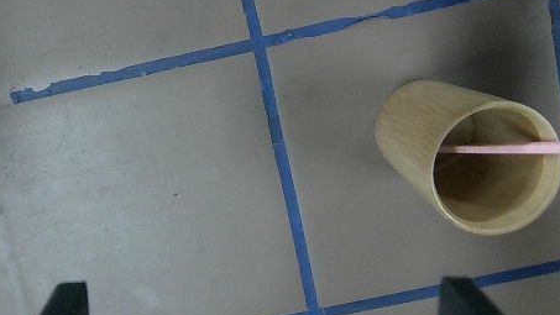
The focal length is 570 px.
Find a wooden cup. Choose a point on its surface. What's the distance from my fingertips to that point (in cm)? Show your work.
Where the fingertips would meet: at (260, 296), depth ≈ 16.0 cm
Wooden cup: at (469, 172), depth ≈ 43.5 cm
Ahead = object depth - fingertip depth = 43.5 - 16.0 = 27.5 cm
Right of the fingertips ≈ 17.7 cm
Down from the fingertips ≈ 0.9 cm
Distance = √(ahead² + right² + down²) = √(27.5² + 17.7² + 0.9²) = 32.7 cm
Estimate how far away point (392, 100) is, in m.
0.456
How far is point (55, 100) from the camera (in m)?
0.473
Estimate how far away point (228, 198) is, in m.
0.480
